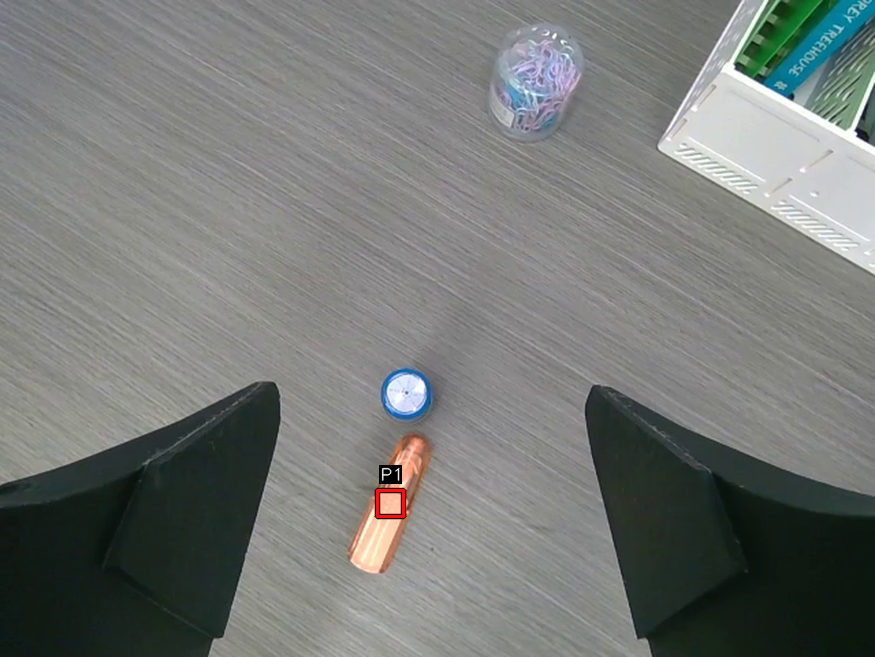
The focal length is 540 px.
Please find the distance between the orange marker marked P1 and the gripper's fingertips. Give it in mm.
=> around 201 mm
